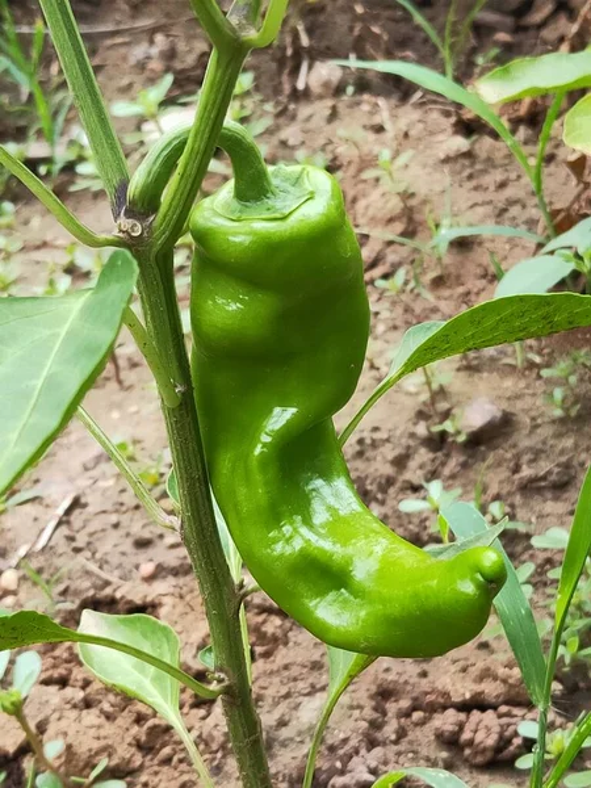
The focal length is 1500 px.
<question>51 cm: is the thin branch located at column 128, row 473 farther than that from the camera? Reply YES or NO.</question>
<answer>NO</answer>
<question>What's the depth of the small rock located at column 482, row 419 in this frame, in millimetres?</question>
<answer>622</answer>
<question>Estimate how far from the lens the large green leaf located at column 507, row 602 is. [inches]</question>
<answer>17.3</answer>
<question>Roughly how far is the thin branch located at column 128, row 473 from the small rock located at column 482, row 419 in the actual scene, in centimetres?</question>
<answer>25.2</answer>
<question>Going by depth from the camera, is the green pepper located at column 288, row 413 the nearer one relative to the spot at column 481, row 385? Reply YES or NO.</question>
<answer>YES</answer>
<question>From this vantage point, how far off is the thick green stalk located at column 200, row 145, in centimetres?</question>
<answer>33.5</answer>
